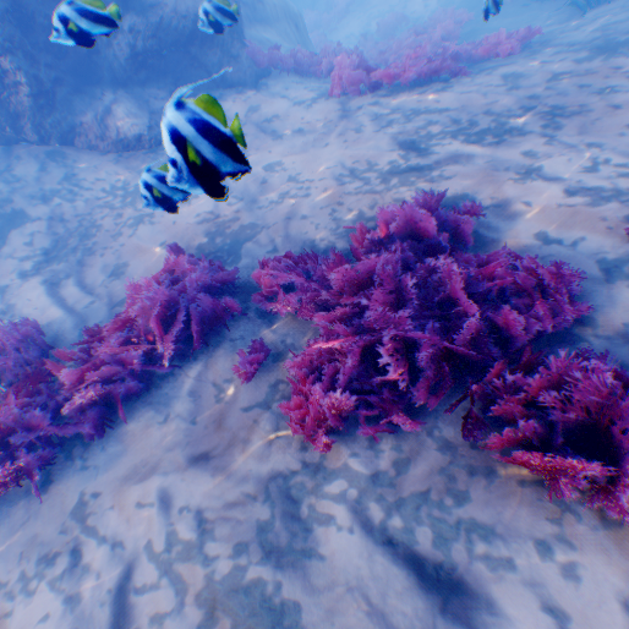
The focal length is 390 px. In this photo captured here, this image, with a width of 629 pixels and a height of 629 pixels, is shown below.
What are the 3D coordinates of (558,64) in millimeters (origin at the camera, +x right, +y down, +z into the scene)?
(4190, -4303, 6879)

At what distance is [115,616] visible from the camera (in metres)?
2.80

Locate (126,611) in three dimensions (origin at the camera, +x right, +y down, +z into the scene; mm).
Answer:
(-1374, 2166, 2805)

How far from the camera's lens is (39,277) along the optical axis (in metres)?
6.69

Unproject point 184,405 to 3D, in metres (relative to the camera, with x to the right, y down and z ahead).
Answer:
(-1.33, 0.93, 3.93)

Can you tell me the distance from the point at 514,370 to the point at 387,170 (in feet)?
12.7

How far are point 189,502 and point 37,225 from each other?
708 cm

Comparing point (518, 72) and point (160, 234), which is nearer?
point (160, 234)

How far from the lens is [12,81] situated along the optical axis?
759 cm

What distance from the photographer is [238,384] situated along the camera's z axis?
392cm

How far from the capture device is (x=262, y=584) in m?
2.69

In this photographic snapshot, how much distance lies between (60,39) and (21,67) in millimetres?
5596

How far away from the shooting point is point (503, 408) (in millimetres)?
2551

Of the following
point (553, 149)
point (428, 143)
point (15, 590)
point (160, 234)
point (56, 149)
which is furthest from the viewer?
point (56, 149)

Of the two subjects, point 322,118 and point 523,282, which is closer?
point 523,282

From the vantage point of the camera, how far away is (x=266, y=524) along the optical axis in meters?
2.94

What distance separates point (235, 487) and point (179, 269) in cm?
284

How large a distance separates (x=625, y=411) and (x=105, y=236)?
7615 mm

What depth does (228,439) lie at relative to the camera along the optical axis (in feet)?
11.6

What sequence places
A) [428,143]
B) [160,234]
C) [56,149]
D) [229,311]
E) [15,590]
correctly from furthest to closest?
[56,149] → [160,234] → [428,143] → [229,311] → [15,590]

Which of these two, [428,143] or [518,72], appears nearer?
[428,143]

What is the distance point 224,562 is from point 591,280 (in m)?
3.87

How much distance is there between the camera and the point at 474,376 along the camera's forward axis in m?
3.20
